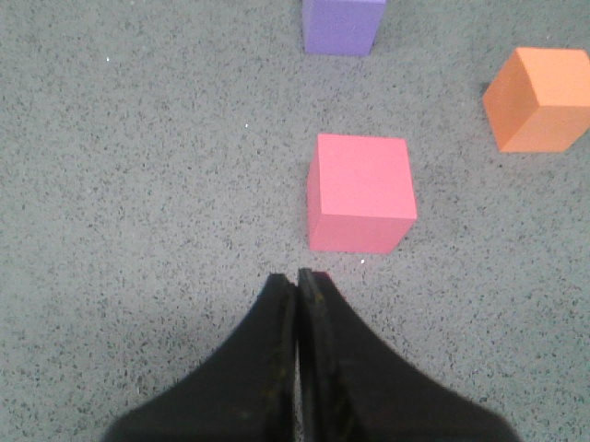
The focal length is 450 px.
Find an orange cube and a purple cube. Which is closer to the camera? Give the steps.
Orange cube: pixel (540, 98), depth ≈ 33.8 cm
Purple cube: pixel (343, 26), depth ≈ 39.6 cm
Comparison: 33.8 < 39.6
Closer to the camera: orange cube
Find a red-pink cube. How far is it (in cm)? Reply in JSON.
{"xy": [360, 191], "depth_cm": 28.0}
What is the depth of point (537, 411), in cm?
28.7
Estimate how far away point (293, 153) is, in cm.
36.2
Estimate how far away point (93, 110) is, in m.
0.360
